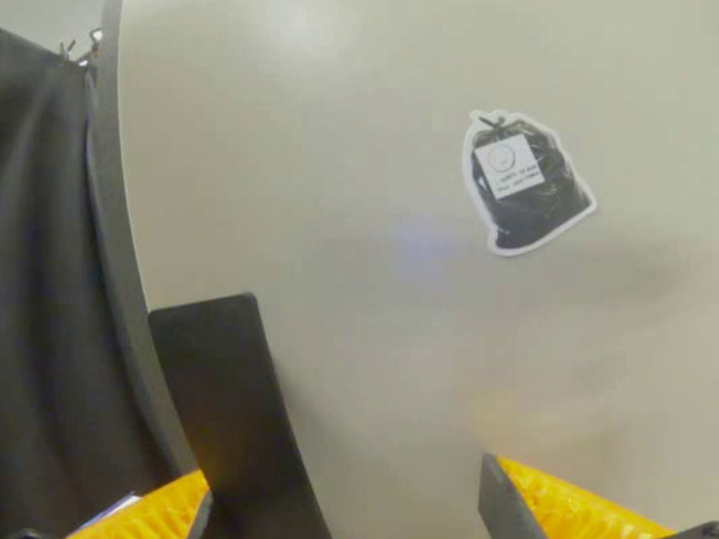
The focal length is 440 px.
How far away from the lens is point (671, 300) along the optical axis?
14.1 centimetres

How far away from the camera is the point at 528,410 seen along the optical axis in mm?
148

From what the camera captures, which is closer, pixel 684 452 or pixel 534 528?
pixel 534 528

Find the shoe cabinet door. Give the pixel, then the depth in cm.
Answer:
(448, 57), 14.5 cm

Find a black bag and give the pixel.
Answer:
[524,182]

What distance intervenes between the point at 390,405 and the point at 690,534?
4.48 inches

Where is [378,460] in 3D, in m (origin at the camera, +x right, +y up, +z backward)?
(0.007, -0.084, -0.155)

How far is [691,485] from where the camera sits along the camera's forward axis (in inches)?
5.60

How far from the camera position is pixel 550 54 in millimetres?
141

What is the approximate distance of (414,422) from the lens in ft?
0.500

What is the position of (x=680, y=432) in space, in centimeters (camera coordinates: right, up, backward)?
(14.0, -8.0, -14.2)

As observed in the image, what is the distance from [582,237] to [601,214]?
0.013m

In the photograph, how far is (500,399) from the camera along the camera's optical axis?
0.149 meters

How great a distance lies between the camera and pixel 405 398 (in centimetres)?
15.2

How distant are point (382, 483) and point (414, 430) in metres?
0.030

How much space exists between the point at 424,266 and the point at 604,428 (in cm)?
10.5

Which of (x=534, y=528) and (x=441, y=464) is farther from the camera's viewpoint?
(x=441, y=464)

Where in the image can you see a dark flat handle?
[246,446]

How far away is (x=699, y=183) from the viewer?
13.7 cm
